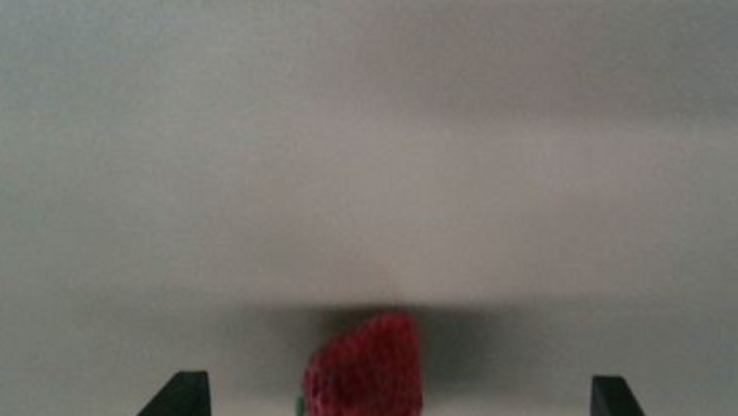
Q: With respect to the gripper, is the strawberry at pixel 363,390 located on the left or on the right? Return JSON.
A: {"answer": "left"}
